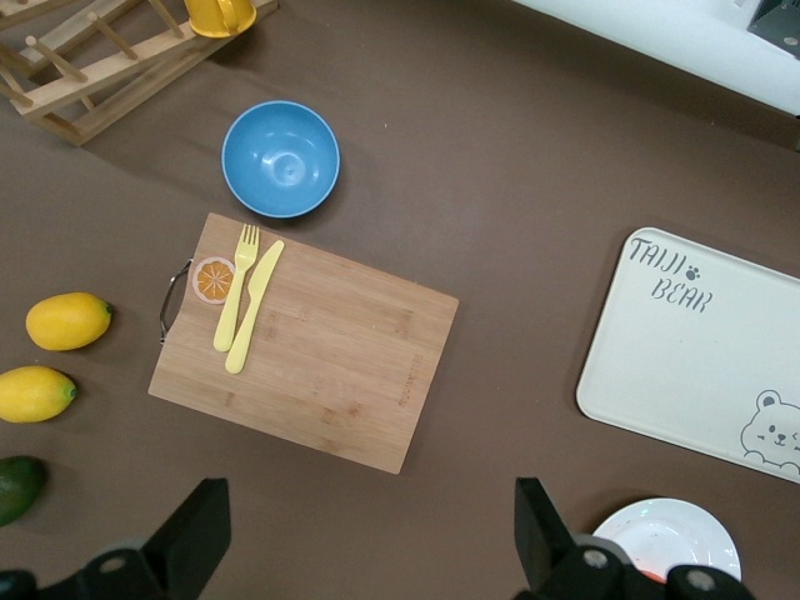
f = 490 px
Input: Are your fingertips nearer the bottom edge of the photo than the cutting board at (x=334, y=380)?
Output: Yes.
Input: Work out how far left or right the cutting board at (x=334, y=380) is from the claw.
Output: To line the gripper up with the cutting board at (x=334, y=380), it needs to move 78 millimetres left.
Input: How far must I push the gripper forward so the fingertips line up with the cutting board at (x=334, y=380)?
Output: The axial distance from the jaws to the cutting board at (x=334, y=380) is 437 millimetres.
